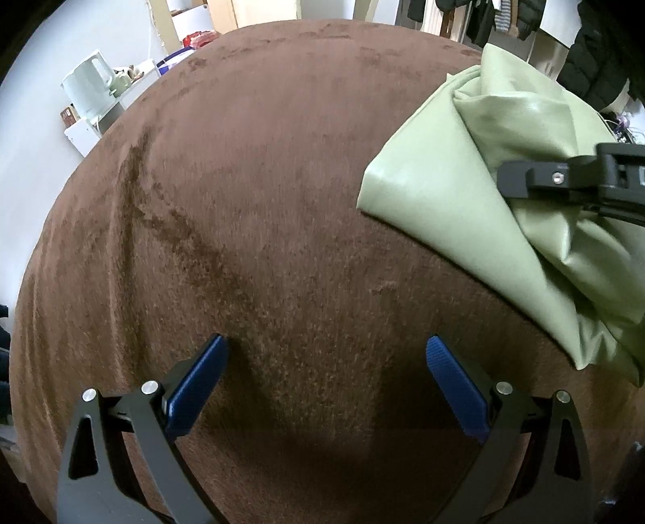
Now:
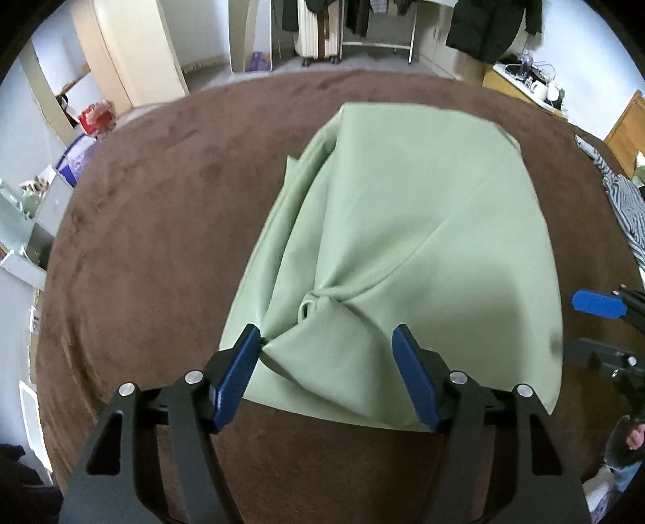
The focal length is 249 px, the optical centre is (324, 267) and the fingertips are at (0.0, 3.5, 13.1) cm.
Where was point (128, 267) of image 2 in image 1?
[256, 93]
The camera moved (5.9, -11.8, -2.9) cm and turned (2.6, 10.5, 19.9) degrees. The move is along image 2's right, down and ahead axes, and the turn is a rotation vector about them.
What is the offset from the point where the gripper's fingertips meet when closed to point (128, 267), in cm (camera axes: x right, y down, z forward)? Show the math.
In image 1: (256, 93)
Lens distortion: too large to triangulate
Depth by eye ≈ 19.9 cm
Right of the camera ≈ -20.4 cm
Down from the camera ≈ 0.1 cm
From the fingertips = (right, down, depth) - fingertips = (-20.4, 0.1, 19.9) - (0.0, 3.5, 13.1) = (-20.4, -3.4, 6.8) cm
Between the fingers? no
